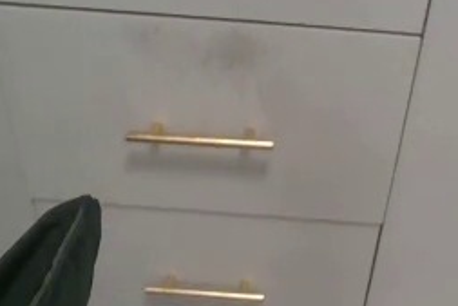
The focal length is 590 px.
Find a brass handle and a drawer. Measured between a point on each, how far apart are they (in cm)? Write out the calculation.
Brass handle: at (154, 136), depth ≈ 56.9 cm
Drawer: at (111, 73), depth ≈ 54.1 cm
Gap across the image ≈ 6.4 cm
Depth gap = 56.9 − 54.1 = 2.8 cm
Straight-line distance = √(gap across the image² + depth gap²) = √(6.4² + 2.8²) = 7.0 cm
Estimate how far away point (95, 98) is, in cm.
55.9
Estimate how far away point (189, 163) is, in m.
0.598
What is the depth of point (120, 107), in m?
0.563
